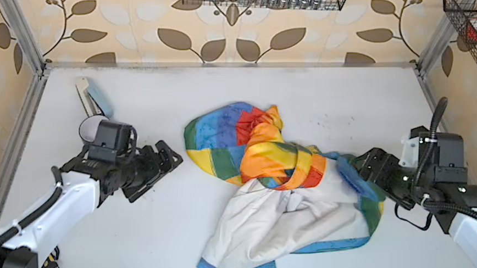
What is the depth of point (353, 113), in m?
1.110
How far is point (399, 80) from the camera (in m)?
1.210
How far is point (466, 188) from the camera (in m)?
0.585
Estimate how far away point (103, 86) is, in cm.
118.0
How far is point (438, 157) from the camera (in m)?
0.634
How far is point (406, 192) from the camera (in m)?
0.701
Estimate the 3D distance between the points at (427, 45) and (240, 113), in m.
0.614
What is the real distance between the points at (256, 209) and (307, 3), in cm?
46.6
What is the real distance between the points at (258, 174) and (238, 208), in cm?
8.6
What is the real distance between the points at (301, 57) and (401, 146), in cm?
53.1
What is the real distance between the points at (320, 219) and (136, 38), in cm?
71.1
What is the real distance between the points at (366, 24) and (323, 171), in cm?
48.5
